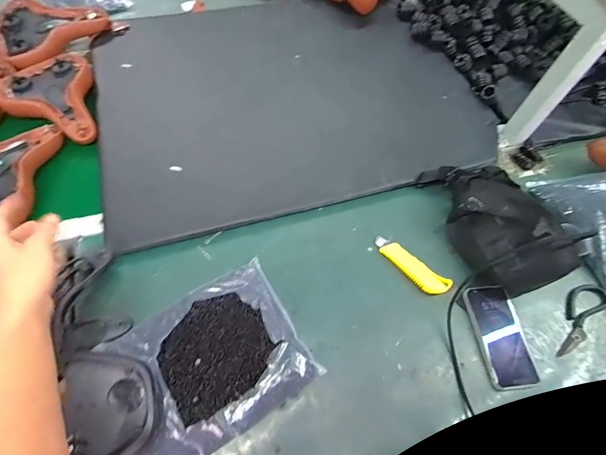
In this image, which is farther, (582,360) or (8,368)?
(582,360)

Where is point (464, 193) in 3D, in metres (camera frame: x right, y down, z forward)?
(0.303, -0.065, 0.677)

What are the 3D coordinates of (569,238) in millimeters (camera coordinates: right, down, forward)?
(417, 17, 569)

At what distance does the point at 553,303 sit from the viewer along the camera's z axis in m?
0.656

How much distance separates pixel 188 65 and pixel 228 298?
25.55 inches

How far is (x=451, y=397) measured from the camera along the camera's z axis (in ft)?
1.862

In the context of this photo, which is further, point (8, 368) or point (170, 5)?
point (170, 5)

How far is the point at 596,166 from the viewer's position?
31.96 inches

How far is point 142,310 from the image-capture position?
1.868 feet

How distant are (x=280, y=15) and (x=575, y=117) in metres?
0.802

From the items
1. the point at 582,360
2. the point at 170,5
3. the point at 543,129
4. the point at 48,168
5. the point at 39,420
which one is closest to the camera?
the point at 39,420

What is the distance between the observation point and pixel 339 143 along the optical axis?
0.720 m

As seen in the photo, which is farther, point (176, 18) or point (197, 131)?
point (176, 18)

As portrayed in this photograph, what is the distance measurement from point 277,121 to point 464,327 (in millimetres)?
534

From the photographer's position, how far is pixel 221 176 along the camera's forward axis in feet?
2.289

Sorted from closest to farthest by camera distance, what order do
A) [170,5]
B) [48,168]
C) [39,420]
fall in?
[39,420], [48,168], [170,5]

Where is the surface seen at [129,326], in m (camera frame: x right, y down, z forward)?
(-0.274, 0.156, 0.555)

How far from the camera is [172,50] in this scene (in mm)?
903

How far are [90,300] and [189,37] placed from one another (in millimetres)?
723

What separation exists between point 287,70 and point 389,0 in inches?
17.16

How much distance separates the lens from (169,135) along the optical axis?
2.433ft

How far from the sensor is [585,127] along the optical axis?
2.928ft

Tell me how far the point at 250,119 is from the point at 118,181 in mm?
297
